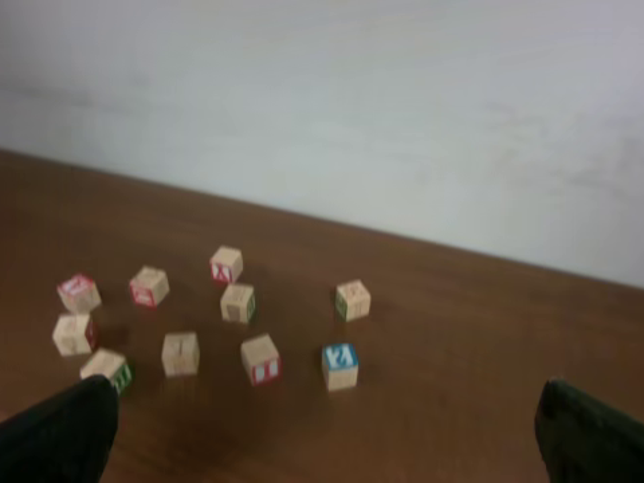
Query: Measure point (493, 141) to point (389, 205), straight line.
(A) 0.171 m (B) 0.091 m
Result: (A)
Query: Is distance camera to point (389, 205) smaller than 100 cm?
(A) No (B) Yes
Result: (B)
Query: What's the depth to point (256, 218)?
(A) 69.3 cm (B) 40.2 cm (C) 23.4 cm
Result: (A)
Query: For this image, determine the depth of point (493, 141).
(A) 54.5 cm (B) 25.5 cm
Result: (A)
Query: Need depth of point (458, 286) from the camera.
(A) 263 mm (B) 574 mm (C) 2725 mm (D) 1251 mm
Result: (B)
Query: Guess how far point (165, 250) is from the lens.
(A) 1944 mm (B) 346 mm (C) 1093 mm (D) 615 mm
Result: (D)
